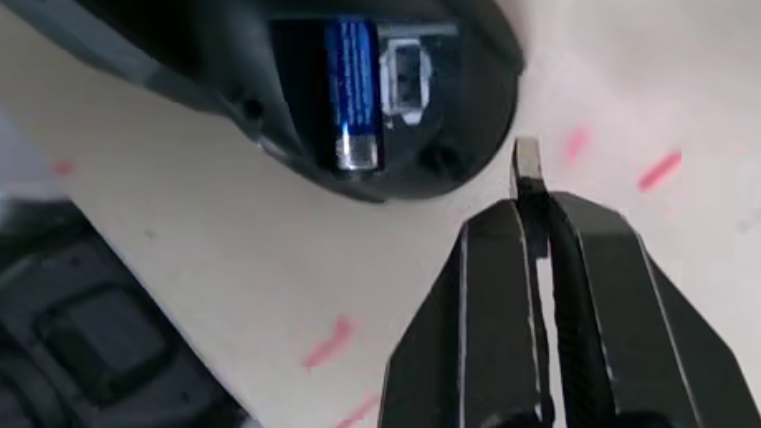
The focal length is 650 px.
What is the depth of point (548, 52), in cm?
14.4
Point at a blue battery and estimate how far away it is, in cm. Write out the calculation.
Location: (349, 40)
Edge pixels: (349, 20), (360, 170)
Span in the image = √((360 - 349)² + (170 - 20)²) = 150 px
True span ≈ 3.2 cm
Distance from the camera = focal length · true span / span in the image = 650 · 3.2 / 150 = 13.9 cm
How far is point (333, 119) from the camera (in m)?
0.138
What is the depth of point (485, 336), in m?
0.064
